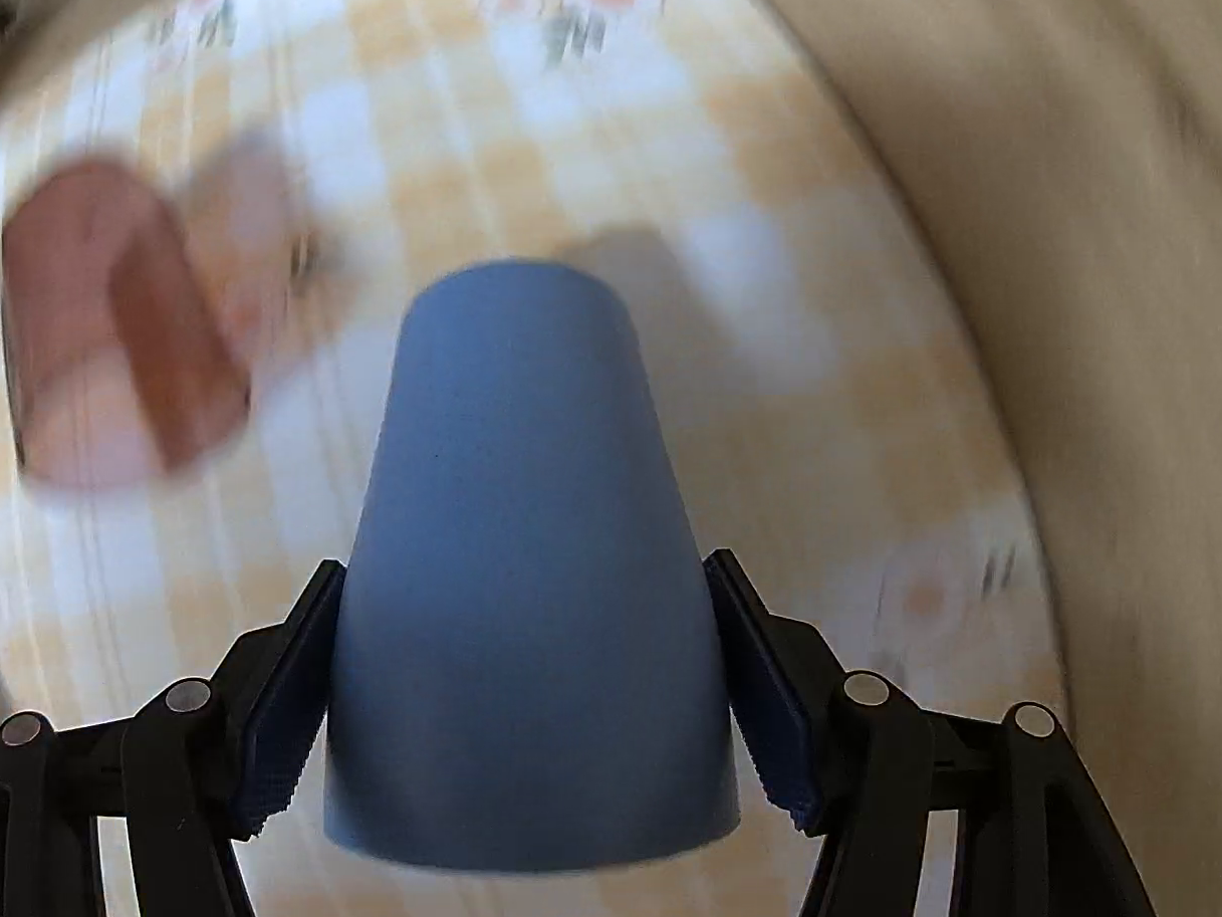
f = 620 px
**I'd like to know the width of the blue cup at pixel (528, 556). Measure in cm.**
5.7 cm.

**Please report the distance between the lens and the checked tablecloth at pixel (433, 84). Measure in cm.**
18.9 cm.

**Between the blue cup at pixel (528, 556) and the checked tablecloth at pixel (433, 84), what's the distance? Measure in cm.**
17.3 cm.

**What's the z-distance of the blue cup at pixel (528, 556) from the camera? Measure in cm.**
8.3 cm.

